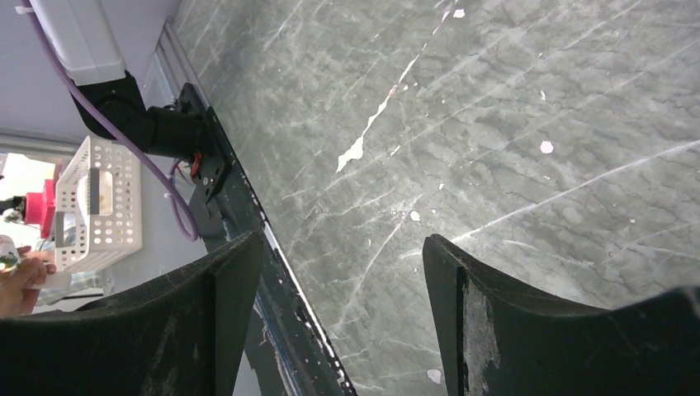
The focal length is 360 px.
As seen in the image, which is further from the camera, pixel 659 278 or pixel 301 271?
pixel 301 271

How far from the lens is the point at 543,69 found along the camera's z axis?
0.665 ft

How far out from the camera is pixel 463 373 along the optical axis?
93mm

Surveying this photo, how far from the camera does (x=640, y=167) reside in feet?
0.557

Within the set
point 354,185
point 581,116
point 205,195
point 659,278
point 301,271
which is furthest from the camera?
point 205,195

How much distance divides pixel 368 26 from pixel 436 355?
25.9 cm

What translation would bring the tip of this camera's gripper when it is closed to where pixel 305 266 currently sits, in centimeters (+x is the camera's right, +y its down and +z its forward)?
(-4.2, 4.6, 18.2)

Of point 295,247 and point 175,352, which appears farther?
point 295,247

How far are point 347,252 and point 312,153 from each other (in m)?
0.102

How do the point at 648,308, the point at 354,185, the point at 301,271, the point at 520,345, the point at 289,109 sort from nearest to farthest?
the point at 648,308 < the point at 520,345 < the point at 354,185 < the point at 301,271 < the point at 289,109

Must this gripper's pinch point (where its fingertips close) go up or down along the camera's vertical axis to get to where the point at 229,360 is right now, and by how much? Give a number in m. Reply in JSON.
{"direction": "down", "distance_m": 0.032}

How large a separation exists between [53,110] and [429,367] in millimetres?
776

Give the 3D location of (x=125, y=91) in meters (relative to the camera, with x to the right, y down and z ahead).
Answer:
(-0.257, -0.116, 0.395)

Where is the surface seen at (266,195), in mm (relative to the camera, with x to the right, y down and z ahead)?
(-97, -1, 384)

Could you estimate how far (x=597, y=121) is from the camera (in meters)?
0.183

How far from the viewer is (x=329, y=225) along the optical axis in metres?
0.313

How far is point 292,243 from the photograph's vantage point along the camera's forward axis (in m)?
0.346

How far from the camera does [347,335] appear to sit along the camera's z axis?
0.290 metres

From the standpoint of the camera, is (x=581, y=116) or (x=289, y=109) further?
(x=289, y=109)

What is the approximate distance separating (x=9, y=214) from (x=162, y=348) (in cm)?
153.6

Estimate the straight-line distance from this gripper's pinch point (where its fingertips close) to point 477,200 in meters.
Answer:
0.111

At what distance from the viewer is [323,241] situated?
31.7cm

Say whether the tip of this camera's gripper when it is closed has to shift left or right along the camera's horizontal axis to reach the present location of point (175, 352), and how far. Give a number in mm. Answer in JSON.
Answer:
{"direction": "left", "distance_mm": 34}

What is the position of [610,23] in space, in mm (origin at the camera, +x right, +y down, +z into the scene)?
(131, -89, 182)

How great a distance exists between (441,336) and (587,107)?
0.149 meters

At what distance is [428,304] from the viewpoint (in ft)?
0.792

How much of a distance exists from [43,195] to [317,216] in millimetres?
1343
